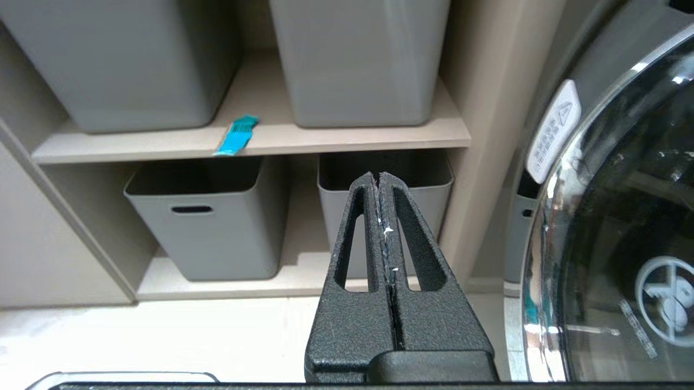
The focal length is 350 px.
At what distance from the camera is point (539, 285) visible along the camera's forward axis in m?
0.38

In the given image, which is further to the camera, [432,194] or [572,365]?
[432,194]

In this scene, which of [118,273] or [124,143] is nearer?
[124,143]

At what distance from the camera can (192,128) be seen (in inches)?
24.55

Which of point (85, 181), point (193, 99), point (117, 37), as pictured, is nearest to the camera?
point (117, 37)

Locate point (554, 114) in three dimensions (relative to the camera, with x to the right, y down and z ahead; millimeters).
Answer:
(199, -78, 336)

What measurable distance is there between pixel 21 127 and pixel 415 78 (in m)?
0.64

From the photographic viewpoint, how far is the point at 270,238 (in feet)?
2.64

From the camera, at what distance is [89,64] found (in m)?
0.53

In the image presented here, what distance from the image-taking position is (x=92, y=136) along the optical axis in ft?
2.02

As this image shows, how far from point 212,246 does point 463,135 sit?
57.1 centimetres

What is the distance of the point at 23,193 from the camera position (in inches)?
24.16

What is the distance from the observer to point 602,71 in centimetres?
28.4

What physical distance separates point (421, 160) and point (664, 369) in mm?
671

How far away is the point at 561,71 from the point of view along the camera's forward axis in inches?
13.18

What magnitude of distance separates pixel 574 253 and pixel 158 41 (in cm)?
60.5

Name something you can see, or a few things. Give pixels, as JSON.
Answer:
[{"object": "washing machine door", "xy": [623, 216]}]

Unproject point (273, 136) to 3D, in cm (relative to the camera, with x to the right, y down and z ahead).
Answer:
(-12.9, -10.1, 60.3)
